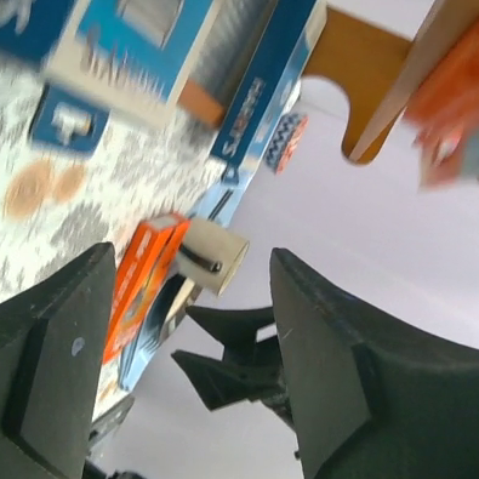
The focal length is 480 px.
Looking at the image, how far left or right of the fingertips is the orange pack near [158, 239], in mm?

left 38

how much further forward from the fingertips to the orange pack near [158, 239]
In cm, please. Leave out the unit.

19.7

